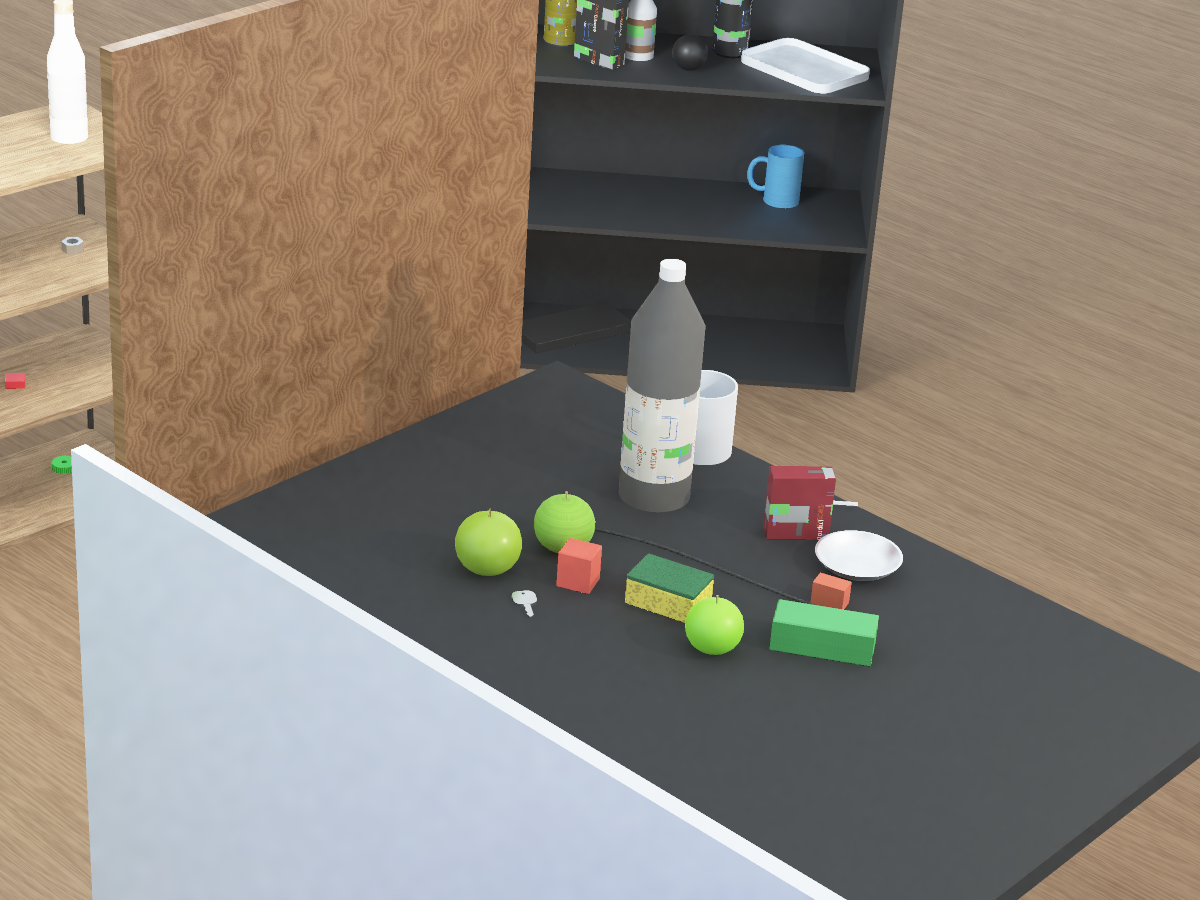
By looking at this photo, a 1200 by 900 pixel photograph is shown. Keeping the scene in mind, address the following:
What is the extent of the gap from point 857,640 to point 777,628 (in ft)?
0.292

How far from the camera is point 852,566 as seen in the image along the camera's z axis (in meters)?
2.983

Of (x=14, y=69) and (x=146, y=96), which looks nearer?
(x=146, y=96)

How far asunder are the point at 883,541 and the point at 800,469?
0.427 ft

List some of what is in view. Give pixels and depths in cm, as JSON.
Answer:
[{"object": "bottle", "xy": [662, 395], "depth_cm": 299.3}]

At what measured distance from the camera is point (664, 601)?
286.1 cm

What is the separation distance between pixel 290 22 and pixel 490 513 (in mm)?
609

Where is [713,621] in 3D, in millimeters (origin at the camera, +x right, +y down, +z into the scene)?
(124, 188, 2776)

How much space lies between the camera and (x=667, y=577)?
2.870m

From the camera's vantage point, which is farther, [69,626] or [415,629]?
[69,626]

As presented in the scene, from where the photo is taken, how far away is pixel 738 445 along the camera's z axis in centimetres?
473.3

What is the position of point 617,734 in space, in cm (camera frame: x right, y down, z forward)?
(1.8, 29.9, 266.9)

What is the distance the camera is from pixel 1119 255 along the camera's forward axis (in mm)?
5586

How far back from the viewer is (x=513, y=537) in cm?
289.5

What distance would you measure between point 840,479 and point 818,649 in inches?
72.91

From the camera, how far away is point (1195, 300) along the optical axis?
212.89 inches

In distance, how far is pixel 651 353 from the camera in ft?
9.746

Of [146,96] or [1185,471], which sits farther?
[1185,471]
